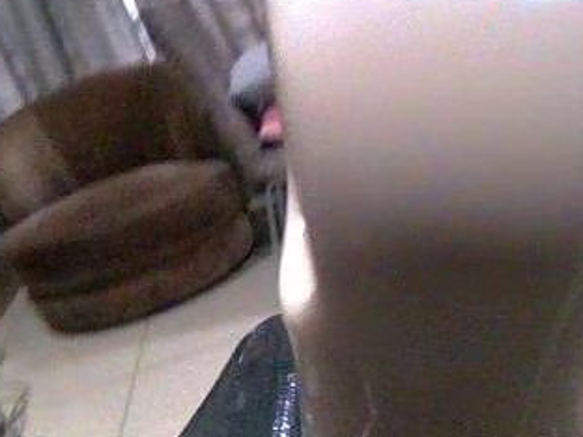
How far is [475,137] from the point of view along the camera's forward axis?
52 millimetres

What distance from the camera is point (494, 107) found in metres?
0.051

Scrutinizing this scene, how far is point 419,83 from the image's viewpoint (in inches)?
2.07

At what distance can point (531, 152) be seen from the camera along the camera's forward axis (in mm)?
52
